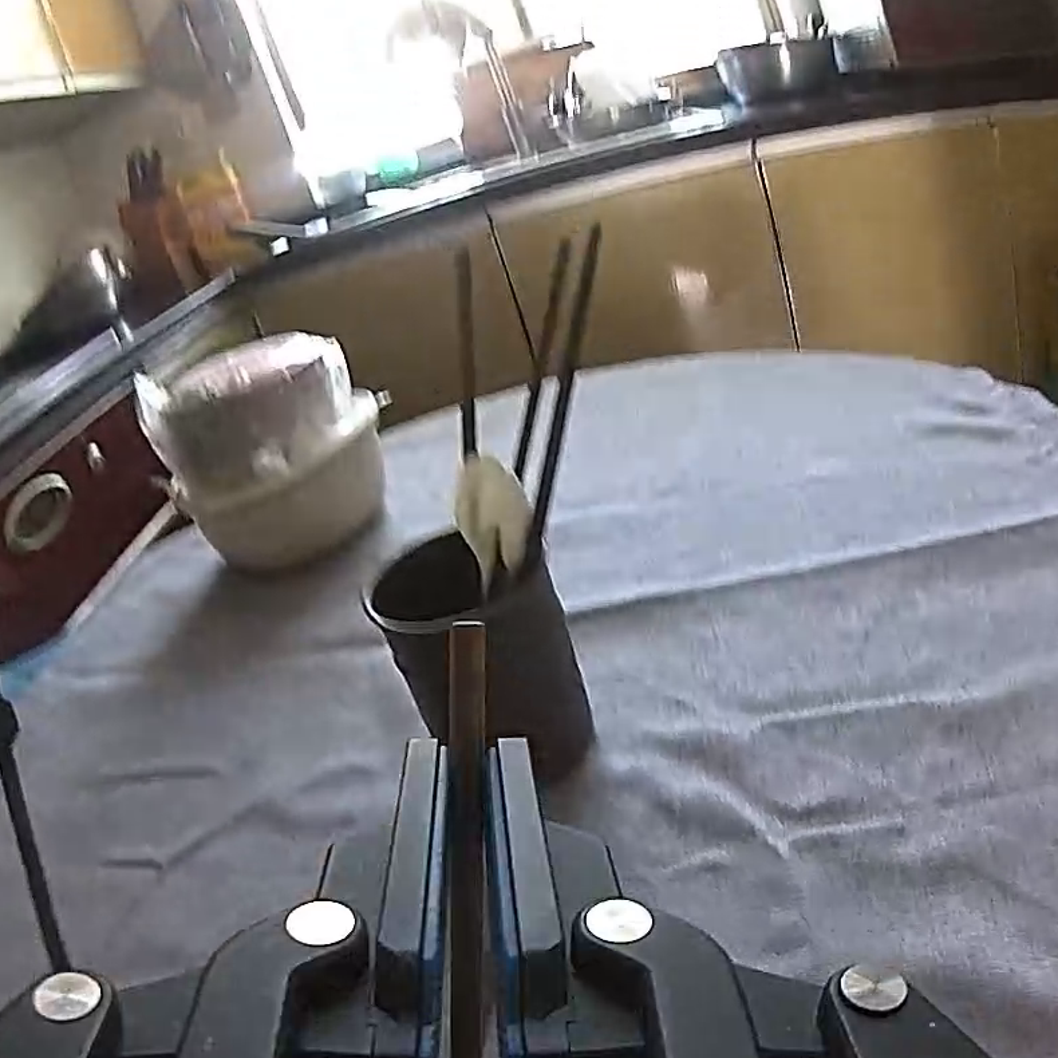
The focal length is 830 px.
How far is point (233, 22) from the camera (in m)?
1.521
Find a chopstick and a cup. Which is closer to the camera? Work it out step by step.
Chopstick: at (543, 504), depth: about 32.2 cm
Cup: at (430, 589), depth: about 37.6 cm
Comparison: 32.2 < 37.6
Closer: chopstick
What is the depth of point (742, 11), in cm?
145.3
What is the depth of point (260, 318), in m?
1.311
